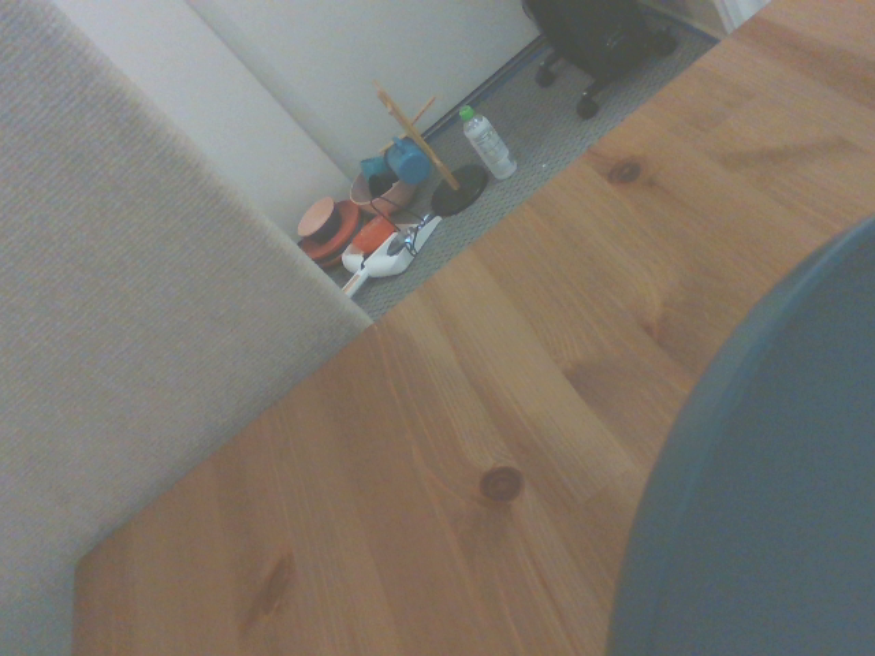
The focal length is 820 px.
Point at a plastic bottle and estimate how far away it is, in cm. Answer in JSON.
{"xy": [479, 129], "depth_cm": 213.0}
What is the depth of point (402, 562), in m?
0.434
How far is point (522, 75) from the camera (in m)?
2.542
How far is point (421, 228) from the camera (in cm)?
228.3
